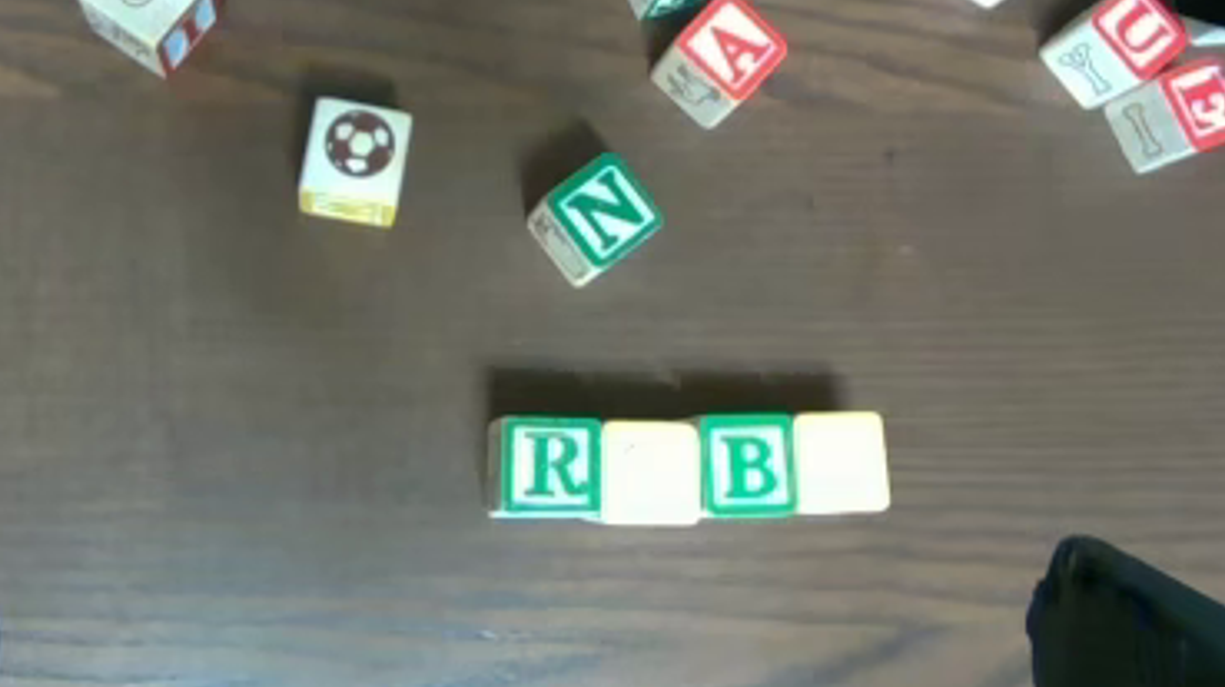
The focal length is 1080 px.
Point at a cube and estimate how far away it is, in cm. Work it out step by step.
Pixel: (728, 51)
Edge pixels: (677, 102), (759, 20)
Span in pixels = √((759 − 677)² + (102 − 20)²) = 116 px
Actual span ≈ 3.9 cm
Distance from the camera = focal length × actual span ÷ span in pixels = 1080 × 3.9 ÷ 116 = 36.3 cm
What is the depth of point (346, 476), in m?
0.335
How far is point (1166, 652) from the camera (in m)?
0.075
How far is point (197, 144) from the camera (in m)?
0.352
